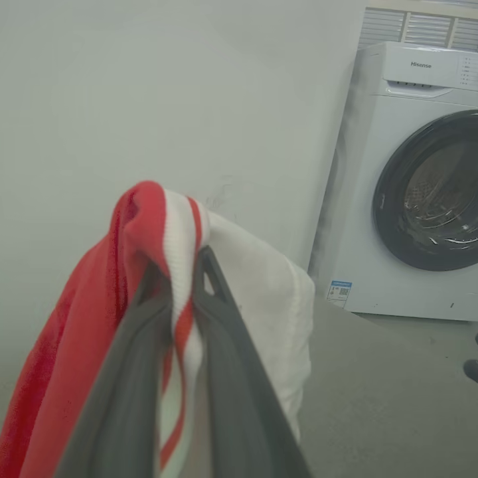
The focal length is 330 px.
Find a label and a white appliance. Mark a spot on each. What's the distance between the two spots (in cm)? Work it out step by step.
Label: pixel (340, 287), depth ≈ 110.7 cm
White appliance: pixel (461, 118), depth ≈ 91.5 cm
Offset across the image ≈ 59.3 cm
Depth offset = 110.7 − 91.5 = 19.2 cm
Distance = √(offset across the image² + depth offset²) = √(59.3² + 19.2²) = 62.3 cm
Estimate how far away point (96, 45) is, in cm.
48.4
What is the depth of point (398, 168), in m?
0.942
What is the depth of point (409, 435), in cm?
33.0
